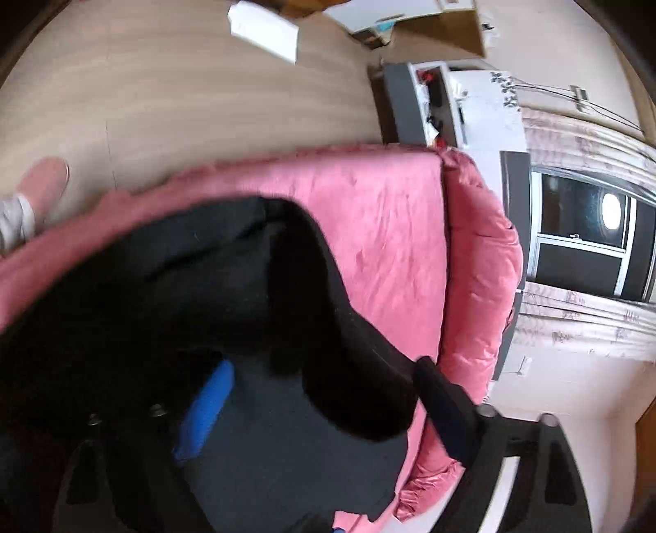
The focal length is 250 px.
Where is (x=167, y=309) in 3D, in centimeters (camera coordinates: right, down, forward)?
(-6.2, 0.9, 8.7)

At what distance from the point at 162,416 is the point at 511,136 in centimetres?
179.5

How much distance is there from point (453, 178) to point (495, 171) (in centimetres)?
115.9

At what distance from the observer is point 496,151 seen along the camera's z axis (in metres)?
1.113

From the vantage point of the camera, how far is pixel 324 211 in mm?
181

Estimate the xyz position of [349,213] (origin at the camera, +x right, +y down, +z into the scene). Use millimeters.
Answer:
(22, -61, 203)

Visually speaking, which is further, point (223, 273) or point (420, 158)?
point (420, 158)

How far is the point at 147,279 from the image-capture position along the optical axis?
83 millimetres

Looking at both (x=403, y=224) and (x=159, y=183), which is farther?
(x=159, y=183)

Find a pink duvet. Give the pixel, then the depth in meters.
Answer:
(479,267), 0.471 meters

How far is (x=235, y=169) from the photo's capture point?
14.7 cm

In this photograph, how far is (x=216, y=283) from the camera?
10.5cm

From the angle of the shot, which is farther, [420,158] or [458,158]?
[458,158]

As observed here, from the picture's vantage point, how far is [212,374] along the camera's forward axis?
8.7 centimetres

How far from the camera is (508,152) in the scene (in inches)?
42.01

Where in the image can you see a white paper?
[267, 29]

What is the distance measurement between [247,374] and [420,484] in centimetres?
117.2

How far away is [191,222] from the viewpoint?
96 mm

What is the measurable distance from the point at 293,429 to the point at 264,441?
26 millimetres
